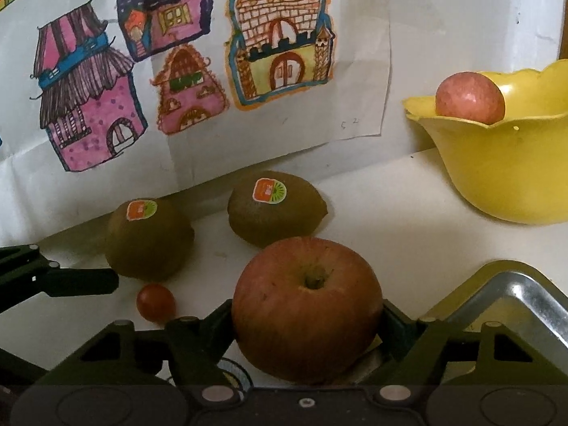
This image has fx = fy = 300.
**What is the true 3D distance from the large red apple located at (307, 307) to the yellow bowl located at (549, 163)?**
15.6 cm

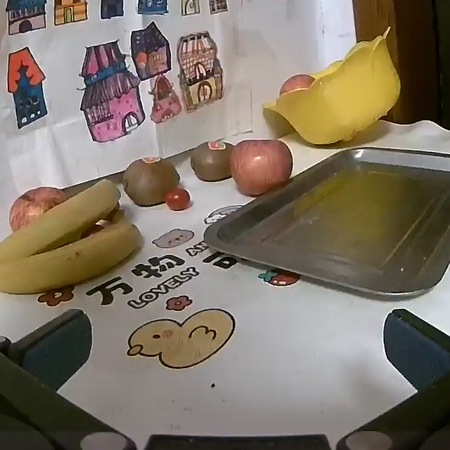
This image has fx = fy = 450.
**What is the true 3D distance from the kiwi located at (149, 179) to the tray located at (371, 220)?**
23.9 cm

